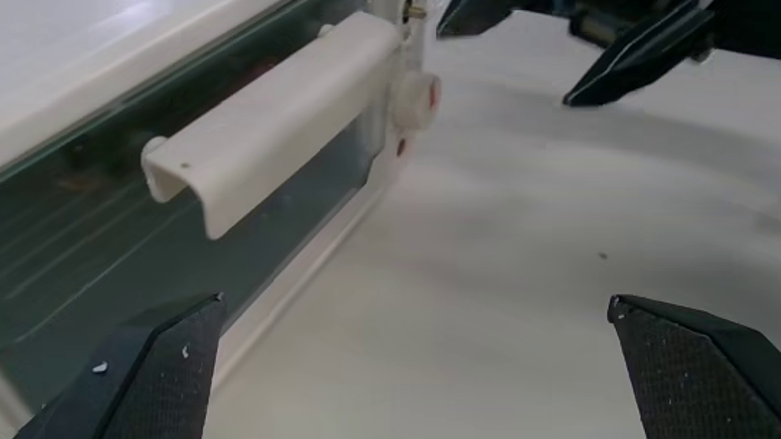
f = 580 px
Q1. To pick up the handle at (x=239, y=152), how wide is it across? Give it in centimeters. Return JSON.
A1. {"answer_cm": 3.5}

